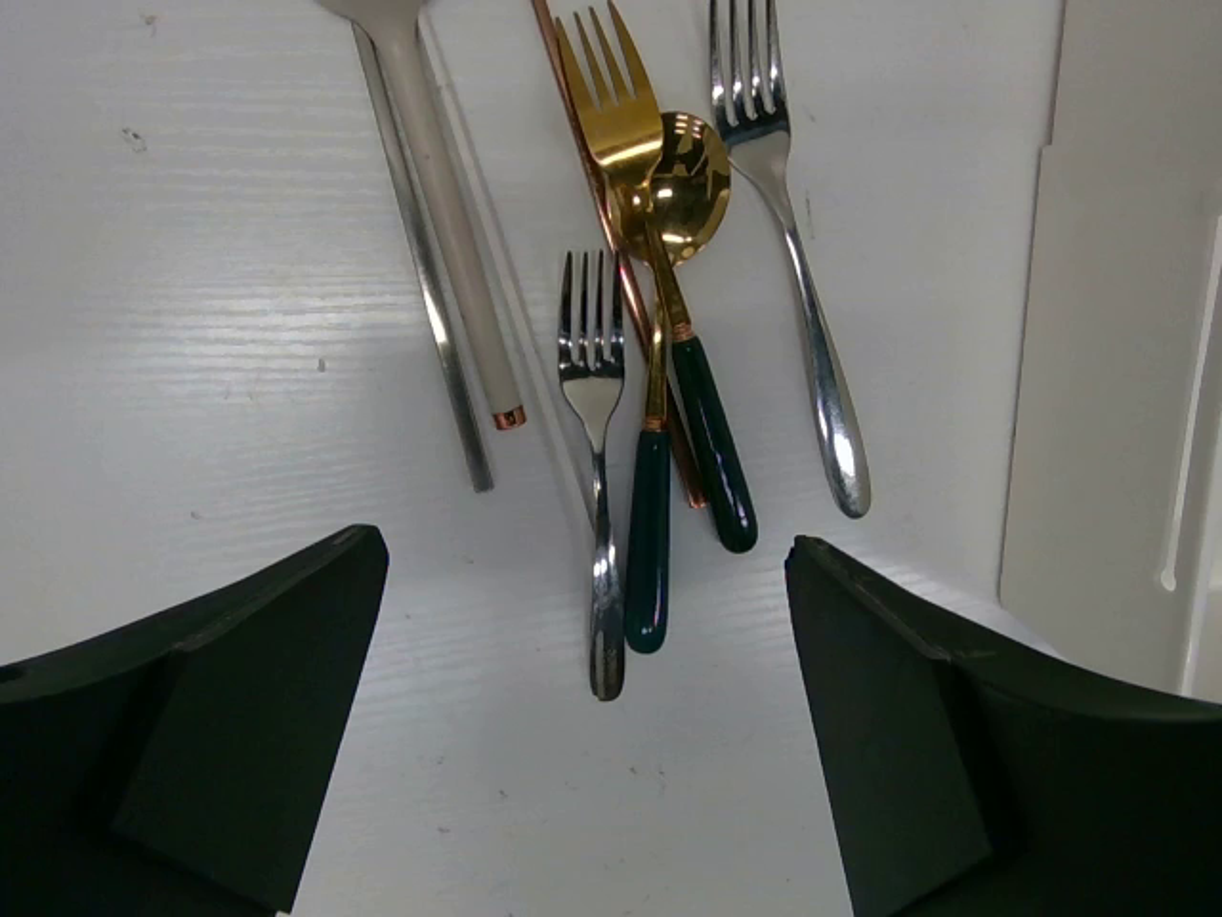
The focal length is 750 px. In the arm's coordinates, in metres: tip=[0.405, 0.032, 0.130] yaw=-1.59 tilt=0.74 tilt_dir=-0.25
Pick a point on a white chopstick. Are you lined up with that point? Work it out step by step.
White chopstick: at (510, 274)
Going straight down, the gripper lands at: (529, 458)
Error right in the image ≈ -0.006 m
Error up in the image ≈ 0.062 m
Image right, in the arm's axes = (cos(yaw), sin(yaw)) = (cos(-1.59), sin(-1.59)) = (-0.019, -1.000)
Image up, in the arm's axes = (-sin(yaw), cos(yaw)) = (1.000, -0.019)
Move = error right · image right + error up · image up = -0.006 · (-0.019, -1.000) + 0.062 · (1.000, -0.019) = (0.062, 0.005) m
Target = tip + move = (0.405, 0.032) + (0.062, 0.005) = (0.467, 0.037) m
Length of the move = √(0.062² + 0.005²) = 0.062 m
Lined up (within 0.02 m)? 0.062 ≥ 0.02, so no
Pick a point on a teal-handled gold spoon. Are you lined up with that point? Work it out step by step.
Teal-handled gold spoon: at (684, 182)
Going straight down, the gripper lands at: (529, 458)
Error right in the image ≈ 0.046 m
Error up in the image ≈ 0.089 m
Image right, in the arm's axes = (cos(yaw), sin(yaw)) = (cos(-1.59), sin(-1.59)) = (-0.019, -1.000)
Image up, in the arm's axes = (-sin(yaw), cos(yaw)) = (1.000, -0.019)
Move = error right · image right + error up · image up = 0.046 · (-0.019, -1.000) + 0.089 · (1.000, -0.019) = (0.088, -0.048) m
Target = tip + move = (0.405, 0.032) + (0.088, -0.048) = (0.493, -0.016) m
Length of the move = √(0.088² + (-0.048)²) = 0.100 m
Lined up (within 0.02 m)? 0.100 ≥ 0.02, so no
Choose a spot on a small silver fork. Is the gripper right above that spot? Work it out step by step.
Small silver fork: at (596, 363)
Going straight down, the gripper lands at: (529, 458)
Error right in the image ≈ 0.022 m
Error up in the image ≈ 0.032 m
Image right, in the arm's axes = (cos(yaw), sin(yaw)) = (cos(-1.59), sin(-1.59)) = (-0.019, -1.000)
Image up, in the arm's axes = (-sin(yaw), cos(yaw)) = (1.000, -0.019)
Move = error right · image right + error up · image up = 0.022 · (-0.019, -1.000) + 0.032 · (1.000, -0.019) = (0.032, -0.023) m
Target = tip + move = (0.405, 0.032) + (0.032, -0.023) = (0.437, 0.009) m
Length of the move = √(0.032² + (-0.023)²) = 0.039 m
Lined up (within 0.02 m)? 0.039 ≥ 0.02, so no
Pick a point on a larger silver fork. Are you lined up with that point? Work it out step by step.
Larger silver fork: at (802, 287)
Going straight down, the gripper lands at: (529, 458)
Error right in the image ≈ 0.097 m
Error up in the image ≈ 0.059 m
Image right, in the arm's axes = (cos(yaw), sin(yaw)) = (cos(-1.59), sin(-1.59)) = (-0.019, -1.000)
Image up, in the arm's axes = (-sin(yaw), cos(yaw)) = (1.000, -0.019)
Move = error right · image right + error up · image up = 0.097 · (-0.019, -1.000) + 0.059 · (1.000, -0.019) = (0.057, -0.098) m
Target = tip + move = (0.405, 0.032) + (0.057, -0.098) = (0.462, -0.066) m
Length of the move = √(0.057² + (-0.098)²) = 0.113 m
Lined up (within 0.02 m)? 0.113 ≥ 0.02, so no
